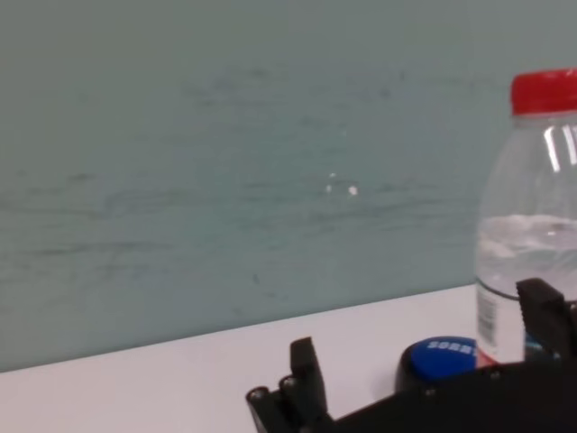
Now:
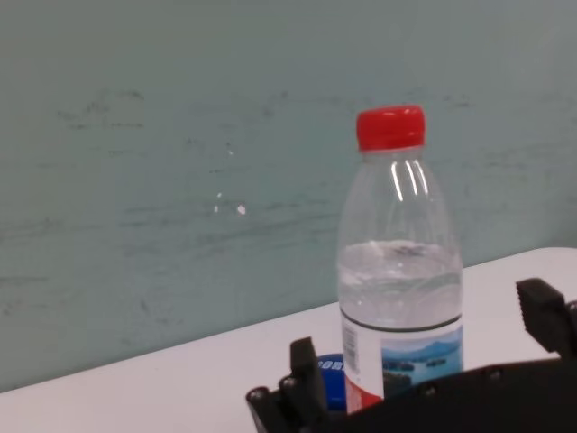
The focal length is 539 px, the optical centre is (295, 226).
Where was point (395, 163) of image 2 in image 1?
[552, 129]
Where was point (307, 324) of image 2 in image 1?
[412, 310]
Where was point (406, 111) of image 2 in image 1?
[568, 73]
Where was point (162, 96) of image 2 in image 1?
[284, 75]
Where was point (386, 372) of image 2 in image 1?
[528, 345]
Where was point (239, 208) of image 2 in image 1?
[351, 189]
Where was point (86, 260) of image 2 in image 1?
[205, 230]
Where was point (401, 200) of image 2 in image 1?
[557, 170]
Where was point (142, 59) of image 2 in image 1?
[269, 38]
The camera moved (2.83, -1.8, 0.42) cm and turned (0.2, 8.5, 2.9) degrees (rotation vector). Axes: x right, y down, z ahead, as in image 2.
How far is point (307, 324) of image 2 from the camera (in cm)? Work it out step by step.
In image 1: (412, 310)
Lens distortion: small
Corrected for the turn = (412, 310) rotated by (-0.2, -8.5, -2.9) degrees = (334, 306)
Disparity in x = 334 − 307 = 27 px
Pixels from centre = 334 − 295 = 39 px
Depth = (focal length × move right − pixels from centre × move ahead) ÷ disparity = (539 × 2.83 − 39 × 0.42) ÷ 27 = (1525.37 − 16.38) ÷ 27 = 1508.99 ÷ 27 = 55.9 cm
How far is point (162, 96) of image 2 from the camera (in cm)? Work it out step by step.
In image 1: (284, 75)
Lens distortion: small
Corrected for the turn = (284, 75) rotated by (-0.2, -8.5, -2.9) degrees = (195, 78)
Disparity in x = 195 − 162 = 33 px
Pixels from centre = 195 − 295 = -100 px
Depth = (focal length × move right − pixels from centre × move ahead) ÷ disparity = (539 × 2.83 − (-100) × 0.42) ÷ 33 = (1525.37 − (-42)) ÷ 33 = 1567.37 ÷ 33 = 47.5 cm
